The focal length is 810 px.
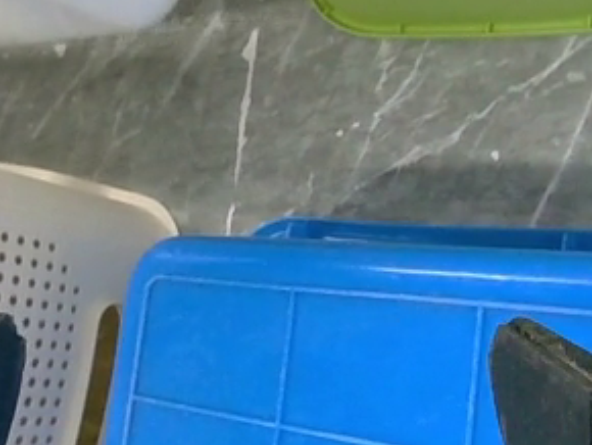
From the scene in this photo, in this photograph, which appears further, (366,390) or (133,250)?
(133,250)

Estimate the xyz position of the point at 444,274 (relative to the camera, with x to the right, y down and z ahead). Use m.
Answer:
(0.051, 0.018, 0.280)

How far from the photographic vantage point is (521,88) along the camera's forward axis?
41.4cm

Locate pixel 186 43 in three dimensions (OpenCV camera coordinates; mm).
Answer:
(-73, -120, 539)

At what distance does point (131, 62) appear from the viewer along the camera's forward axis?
0.563 m

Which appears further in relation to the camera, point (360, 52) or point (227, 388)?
point (360, 52)

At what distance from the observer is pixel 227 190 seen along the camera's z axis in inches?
19.62

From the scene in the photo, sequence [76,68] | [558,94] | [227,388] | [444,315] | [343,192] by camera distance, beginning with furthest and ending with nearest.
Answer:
[76,68], [343,192], [558,94], [227,388], [444,315]

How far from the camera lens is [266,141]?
49.0cm

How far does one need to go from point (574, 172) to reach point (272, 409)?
194mm

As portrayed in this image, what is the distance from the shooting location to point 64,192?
44.0 centimetres

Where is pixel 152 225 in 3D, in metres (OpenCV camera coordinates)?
(-0.091, 0.002, 0.504)

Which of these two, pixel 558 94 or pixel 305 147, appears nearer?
pixel 558 94

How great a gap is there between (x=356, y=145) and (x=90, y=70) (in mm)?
232

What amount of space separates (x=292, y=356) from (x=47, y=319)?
169mm

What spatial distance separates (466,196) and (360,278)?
0.142 m

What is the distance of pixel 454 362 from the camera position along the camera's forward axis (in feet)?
0.897

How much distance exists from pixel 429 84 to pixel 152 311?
20.1cm

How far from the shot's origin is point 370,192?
0.448 metres

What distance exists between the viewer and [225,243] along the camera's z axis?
33.7cm

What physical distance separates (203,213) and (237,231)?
30 mm

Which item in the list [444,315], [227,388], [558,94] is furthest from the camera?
[558,94]

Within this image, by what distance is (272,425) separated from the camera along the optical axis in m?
0.306
